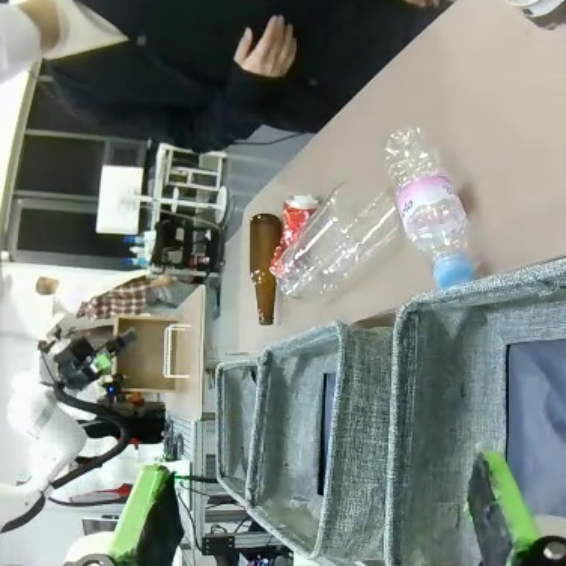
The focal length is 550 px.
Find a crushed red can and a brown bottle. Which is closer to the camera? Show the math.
Crushed red can: pixel (301, 205), depth ≈ 80.0 cm
Brown bottle: pixel (265, 225), depth ≈ 94.1 cm
Compare the depths: 80.0 < 94.1
Closer: crushed red can
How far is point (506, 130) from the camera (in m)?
0.416
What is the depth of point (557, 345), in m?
0.347
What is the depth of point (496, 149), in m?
0.431
